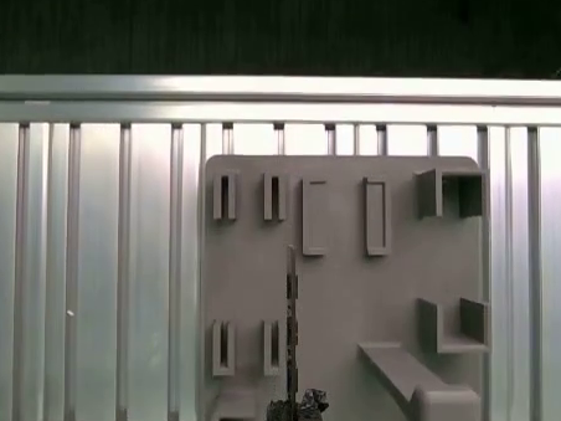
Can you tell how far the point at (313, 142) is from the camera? 38.2 cm
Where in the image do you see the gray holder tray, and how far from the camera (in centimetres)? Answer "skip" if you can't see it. (338, 309), 37.1 cm
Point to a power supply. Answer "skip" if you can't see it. skip
